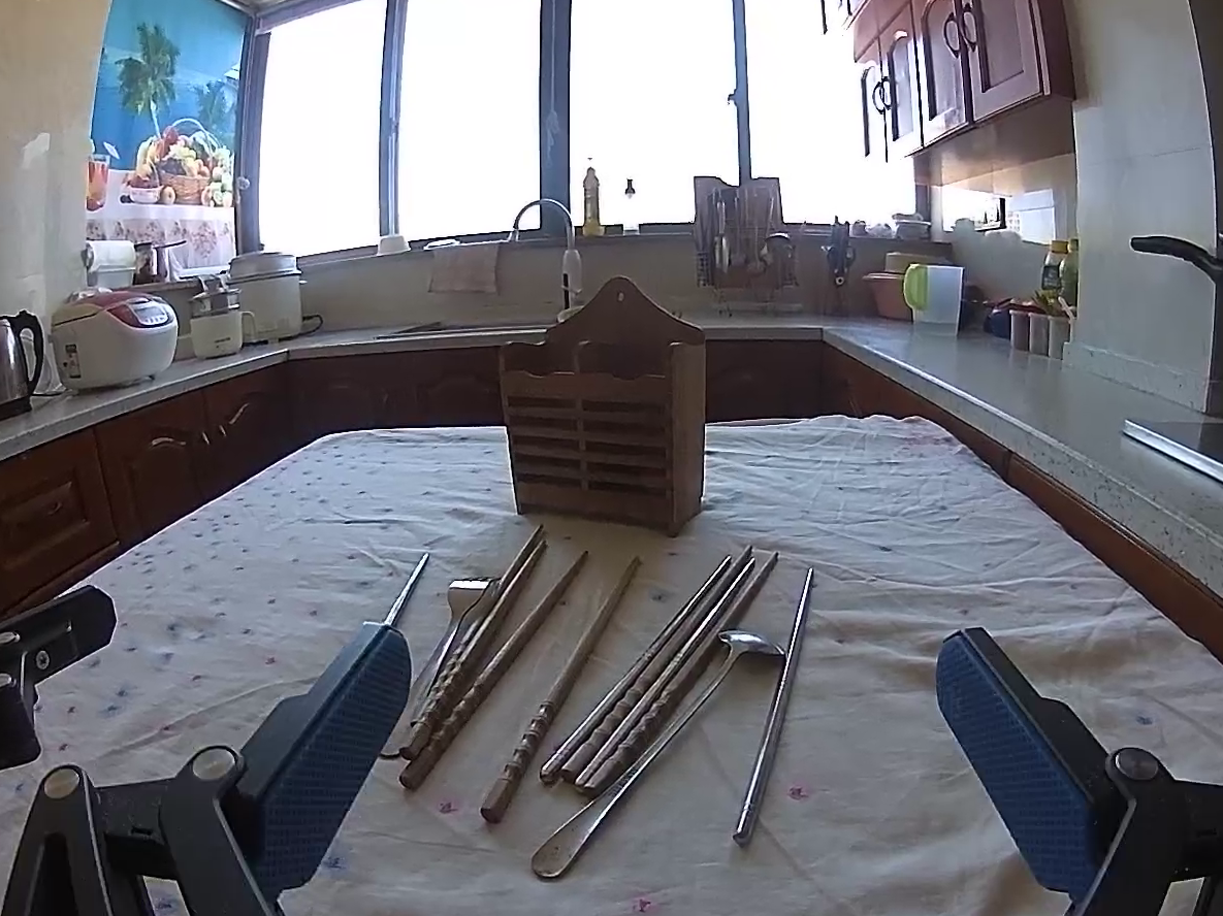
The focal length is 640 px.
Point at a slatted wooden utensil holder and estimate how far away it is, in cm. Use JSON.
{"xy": [606, 401], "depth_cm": 46.0}
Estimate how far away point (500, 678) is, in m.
0.29
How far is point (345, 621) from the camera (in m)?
0.33
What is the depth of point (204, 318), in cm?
142.7
